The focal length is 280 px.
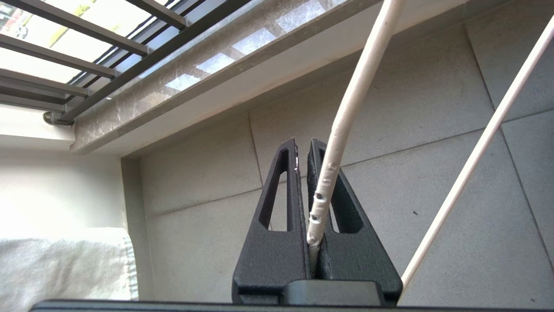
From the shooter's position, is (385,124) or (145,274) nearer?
(385,124)

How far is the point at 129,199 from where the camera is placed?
1107 mm

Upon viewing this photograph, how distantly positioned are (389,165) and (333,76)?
0.280 m

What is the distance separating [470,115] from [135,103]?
814mm

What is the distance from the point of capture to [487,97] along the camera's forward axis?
1.939ft

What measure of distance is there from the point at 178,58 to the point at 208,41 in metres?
0.099

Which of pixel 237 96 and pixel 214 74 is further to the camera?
pixel 237 96

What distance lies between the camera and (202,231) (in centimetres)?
100.3

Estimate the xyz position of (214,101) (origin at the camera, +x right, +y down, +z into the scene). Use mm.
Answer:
(-172, -161, 772)

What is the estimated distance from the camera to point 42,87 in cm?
70.9

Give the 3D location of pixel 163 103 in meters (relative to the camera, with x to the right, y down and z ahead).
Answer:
(-0.285, -0.141, 0.707)

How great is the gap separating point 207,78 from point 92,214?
69.9cm

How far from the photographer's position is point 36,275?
406 millimetres

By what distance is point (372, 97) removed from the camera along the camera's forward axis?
70.8 centimetres

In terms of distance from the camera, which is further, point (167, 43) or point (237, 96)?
point (237, 96)

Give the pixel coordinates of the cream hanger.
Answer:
(346, 117)

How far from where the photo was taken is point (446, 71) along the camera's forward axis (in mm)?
630

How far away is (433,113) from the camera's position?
2.109 ft
